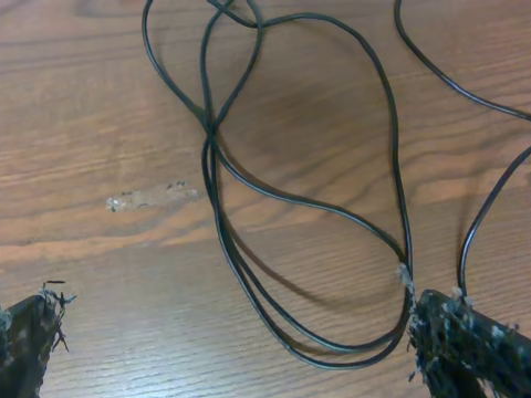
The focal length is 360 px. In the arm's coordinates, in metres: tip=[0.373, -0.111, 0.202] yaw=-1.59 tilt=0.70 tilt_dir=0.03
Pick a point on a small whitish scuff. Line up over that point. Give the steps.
Small whitish scuff: at (152, 199)
Where the gripper would land: (238, 306)
Offset right in the picture ≈ -0.077 m
Offset up in the picture ≈ 0.093 m
Picture right, in the arm's axes = (cos(yaw), sin(yaw)) = (cos(-1.59), sin(-1.59)) = (-0.019, -1.000)
Picture up, in the arm's axes = (-sin(yaw), cos(yaw)) = (1.000, -0.019)
Move = offset right * picture right + offset up * picture up = -0.077 * (-0.019, -1.000) + 0.093 * (1.000, -0.019) = (0.094, 0.075) m
New position = tip + move = (0.373, -0.111) + (0.094, 0.075) = (0.467, -0.036) m
Distance to move = sqrt(0.094^2 + 0.075^2) = 0.120 m
Lined up already (within 0.02 m)? 0.120 >= 0.02, so no
